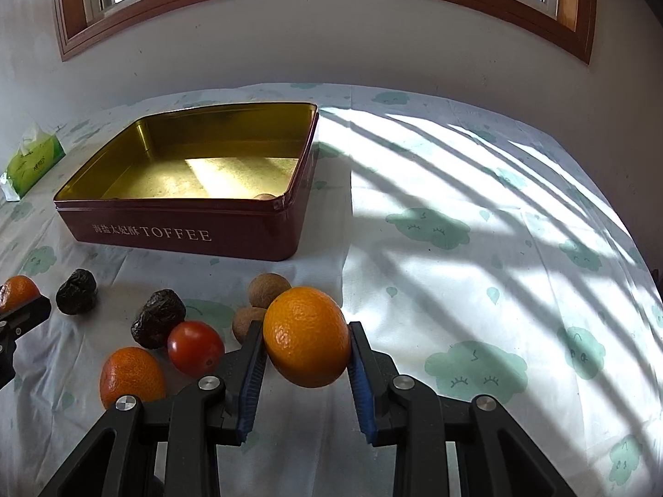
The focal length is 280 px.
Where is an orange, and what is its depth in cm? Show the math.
Location: (305, 330)
Endpoints: (268, 352), (345, 322)
Size in the image = √((345 − 268)² + (352 − 322)²) = 83 px
Real size ≈ 3.0 cm
Depth = focal length × real size / size in the image = 280 × 3.0 / 83 = 10.1 cm
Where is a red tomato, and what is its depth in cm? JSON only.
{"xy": [196, 348], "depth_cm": 12.7}
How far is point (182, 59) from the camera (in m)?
0.55
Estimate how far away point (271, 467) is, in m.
0.11
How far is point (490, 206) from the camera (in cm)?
23.0
